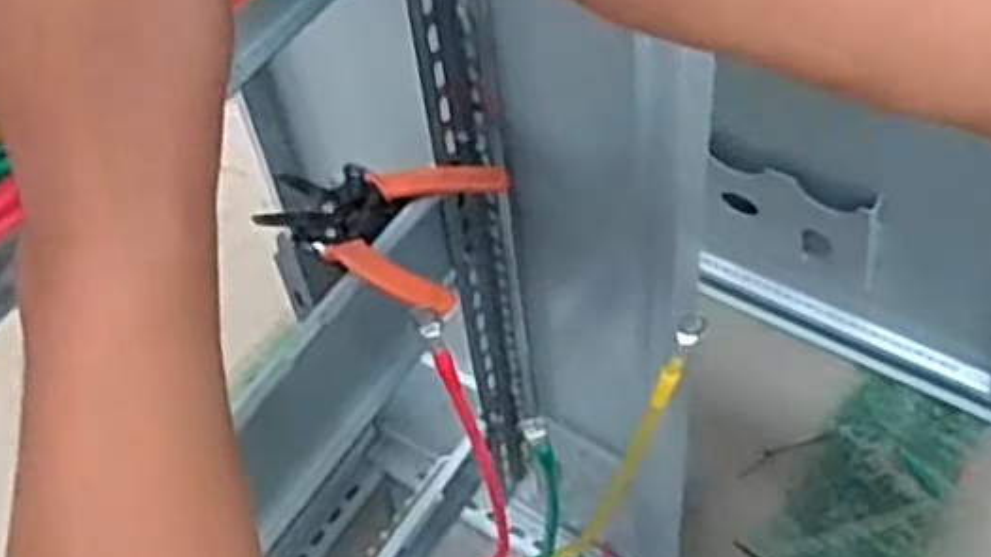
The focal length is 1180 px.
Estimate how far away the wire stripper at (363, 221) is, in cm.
72.8
